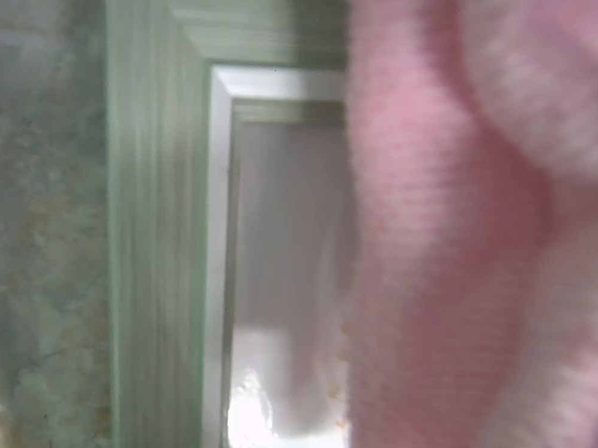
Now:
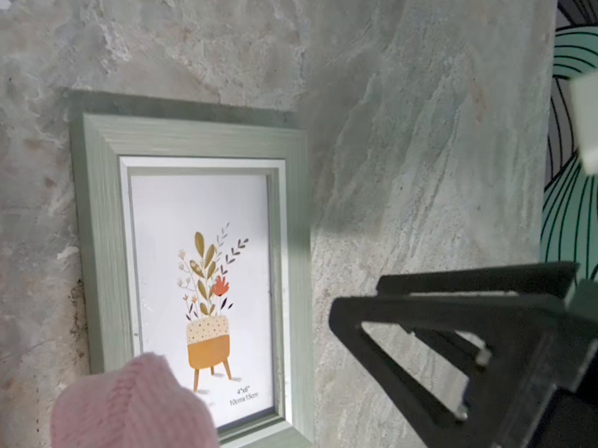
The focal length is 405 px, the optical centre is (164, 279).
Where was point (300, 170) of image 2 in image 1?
out of view
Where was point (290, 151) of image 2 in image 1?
out of view
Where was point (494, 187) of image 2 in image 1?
out of view
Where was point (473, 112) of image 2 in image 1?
out of view
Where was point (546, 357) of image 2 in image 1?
out of view
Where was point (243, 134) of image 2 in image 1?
out of view
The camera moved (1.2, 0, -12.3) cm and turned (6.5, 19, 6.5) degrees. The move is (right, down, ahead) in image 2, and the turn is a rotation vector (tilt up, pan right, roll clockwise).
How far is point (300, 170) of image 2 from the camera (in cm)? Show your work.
Same point in image 1: out of view, so can't triangulate
Depth by eye ≈ 25.9 cm
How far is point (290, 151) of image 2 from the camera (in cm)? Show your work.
Same point in image 1: out of view, so can't triangulate
Depth by eye ≈ 25.4 cm
